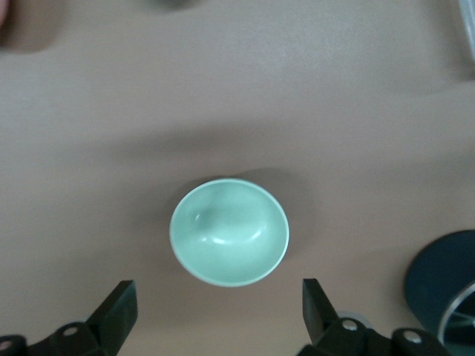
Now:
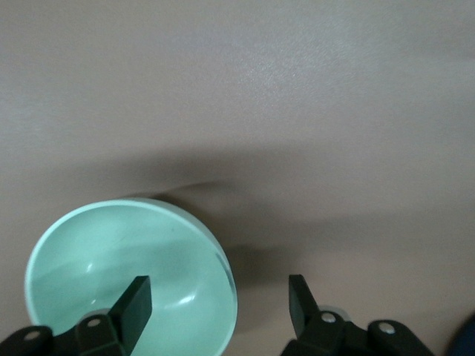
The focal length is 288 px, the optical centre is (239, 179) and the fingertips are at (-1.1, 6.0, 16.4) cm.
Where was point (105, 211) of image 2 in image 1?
[207, 188]
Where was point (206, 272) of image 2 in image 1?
[269, 217]
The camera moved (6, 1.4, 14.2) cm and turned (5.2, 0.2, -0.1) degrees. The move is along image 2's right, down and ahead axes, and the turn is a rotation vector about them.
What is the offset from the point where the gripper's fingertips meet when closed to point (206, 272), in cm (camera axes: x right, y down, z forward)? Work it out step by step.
Same point in image 1: (269, 217)
Lens distortion: small
With the camera's turn undone = (269, 217) rotated by (-5.2, -0.2, 0.1) degrees = (268, 244)
Parallax in x = 268 − 206 = 62 px
Pixels from centre = 268 − 239 = 29 px
Depth = (focal length × move right − pixels from centre × move ahead) ÷ parallax = (288 × 6 − 29 × 14.2) ÷ 62 = (1728 − 411.8) ÷ 62 = 1316.2 ÷ 62 = 21.2 cm
Right of the camera = (x − centre x) × depth ÷ focal length = (206 − 239) × 21.2 ÷ 288 = -2.4 cm
Down from the camera = (y − centre y) × depth ÷ focal length = (272 − 179) × 21.2 ÷ 288 = 6.8 cm
Offset = (right, down, depth) − fingertips = (-2.4, 6.8, 21.2) − (-1.1, 6.0, 16.4) = (-1.3, 0.8, 4.8) cm
Would the fingertips close on that exact spot? no
